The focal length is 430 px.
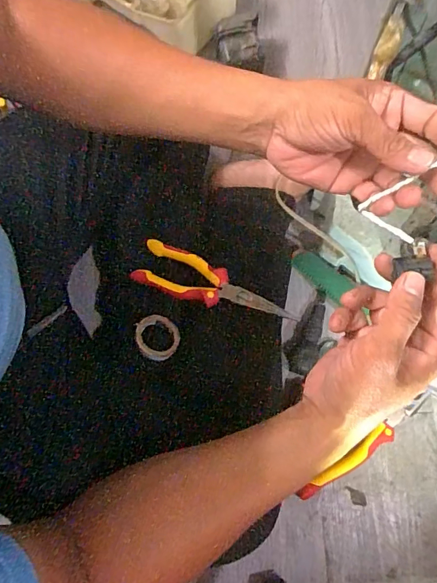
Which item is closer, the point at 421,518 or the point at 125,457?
the point at 125,457

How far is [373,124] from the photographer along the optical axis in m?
0.29

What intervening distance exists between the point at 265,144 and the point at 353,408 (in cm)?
20.7

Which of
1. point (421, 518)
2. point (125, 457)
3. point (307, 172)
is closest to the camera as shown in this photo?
point (307, 172)

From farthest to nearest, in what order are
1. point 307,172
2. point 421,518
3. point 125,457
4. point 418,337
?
point 421,518 → point 125,457 → point 307,172 → point 418,337

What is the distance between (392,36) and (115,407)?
0.42m

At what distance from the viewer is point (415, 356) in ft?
0.96

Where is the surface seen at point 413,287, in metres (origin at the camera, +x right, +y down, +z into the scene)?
(0.129, -0.002, 0.285)

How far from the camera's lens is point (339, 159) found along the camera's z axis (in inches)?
13.08

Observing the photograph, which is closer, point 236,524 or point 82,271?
point 236,524

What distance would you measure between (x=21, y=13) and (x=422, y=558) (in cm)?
66.5

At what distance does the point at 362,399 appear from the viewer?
283mm

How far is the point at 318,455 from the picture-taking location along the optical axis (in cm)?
29.6

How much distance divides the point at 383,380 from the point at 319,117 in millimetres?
181

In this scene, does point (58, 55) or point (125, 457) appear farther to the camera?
point (125, 457)

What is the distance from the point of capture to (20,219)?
1.610 feet

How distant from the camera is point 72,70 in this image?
13.58 inches

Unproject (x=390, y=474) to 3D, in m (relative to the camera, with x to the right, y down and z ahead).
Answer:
(0.210, 0.225, 0.522)

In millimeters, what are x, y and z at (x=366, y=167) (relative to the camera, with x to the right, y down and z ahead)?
(112, -94, 328)

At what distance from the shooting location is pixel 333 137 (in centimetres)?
29.7

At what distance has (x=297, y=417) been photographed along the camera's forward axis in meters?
0.32

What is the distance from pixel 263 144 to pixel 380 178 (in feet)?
0.31

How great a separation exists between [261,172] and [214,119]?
236 mm
